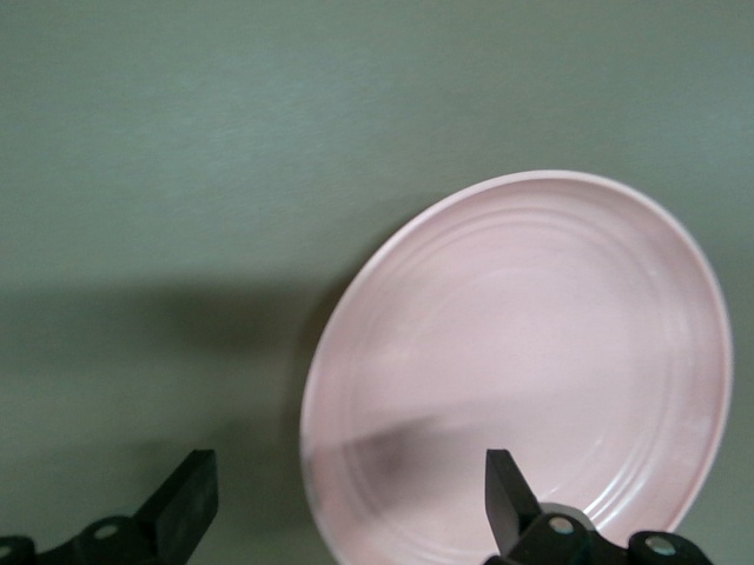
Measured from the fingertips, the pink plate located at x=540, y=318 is 0.101 meters away.
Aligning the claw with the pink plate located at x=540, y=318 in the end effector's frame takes 0.081 meters right and 0.045 meters up.
